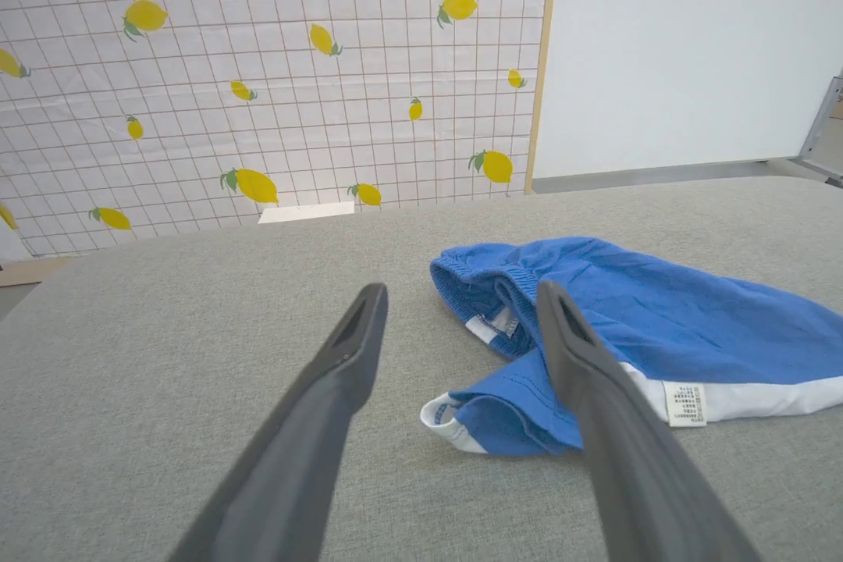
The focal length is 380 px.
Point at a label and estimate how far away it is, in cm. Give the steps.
Pixel: (684, 393)
Opposite edges: (684, 383), (684, 426)
Apparent span = 426 - 383 = 43 px
Physical span ≈ 2.6 cm
Depth = focal length × physical span / apparent span = 380 × 2.6 / 43 = 23.0 cm
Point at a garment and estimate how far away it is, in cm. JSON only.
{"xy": [781, 357], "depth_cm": 25.1}
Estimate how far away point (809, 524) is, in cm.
19.2
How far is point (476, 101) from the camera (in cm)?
88.2
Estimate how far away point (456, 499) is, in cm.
20.1
